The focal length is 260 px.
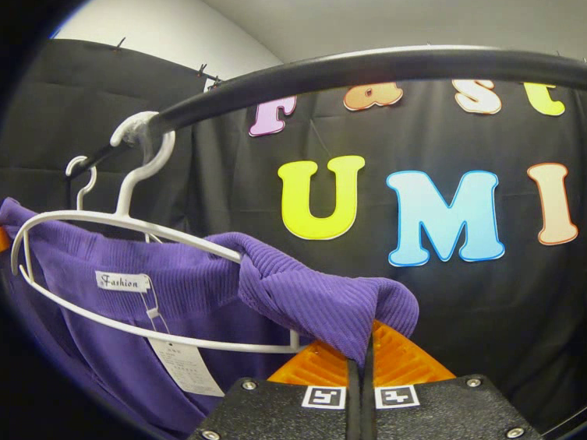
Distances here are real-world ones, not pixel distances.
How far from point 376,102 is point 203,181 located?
75.7 centimetres

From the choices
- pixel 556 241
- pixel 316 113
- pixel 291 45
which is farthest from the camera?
pixel 291 45

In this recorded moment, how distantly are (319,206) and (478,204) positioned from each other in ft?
1.58

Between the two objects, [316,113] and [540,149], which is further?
[316,113]

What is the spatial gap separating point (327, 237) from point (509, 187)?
23.01 inches

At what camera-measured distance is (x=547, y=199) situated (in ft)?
1.46

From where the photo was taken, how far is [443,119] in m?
0.64

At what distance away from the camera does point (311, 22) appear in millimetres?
1528

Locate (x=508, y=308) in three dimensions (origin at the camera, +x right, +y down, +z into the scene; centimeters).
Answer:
(57.7, 30.6, 46.9)

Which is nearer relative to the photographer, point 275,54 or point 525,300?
point 525,300

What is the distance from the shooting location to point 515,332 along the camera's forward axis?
1.476ft

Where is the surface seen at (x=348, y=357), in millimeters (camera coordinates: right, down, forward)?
(20, 71, 96)

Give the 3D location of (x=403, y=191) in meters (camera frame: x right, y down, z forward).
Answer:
(0.311, -0.093, 0.657)

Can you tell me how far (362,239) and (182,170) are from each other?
0.90 meters

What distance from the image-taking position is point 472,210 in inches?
21.93

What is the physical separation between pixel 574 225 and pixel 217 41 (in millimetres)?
2638

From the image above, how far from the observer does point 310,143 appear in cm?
85.4

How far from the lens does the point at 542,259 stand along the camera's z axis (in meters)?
0.44

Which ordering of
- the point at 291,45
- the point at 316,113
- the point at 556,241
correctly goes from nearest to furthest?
the point at 556,241, the point at 316,113, the point at 291,45

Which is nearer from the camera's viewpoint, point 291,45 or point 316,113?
point 316,113

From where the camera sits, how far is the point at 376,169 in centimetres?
71.6

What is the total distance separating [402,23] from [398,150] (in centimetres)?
188.9

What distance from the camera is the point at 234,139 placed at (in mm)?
1044
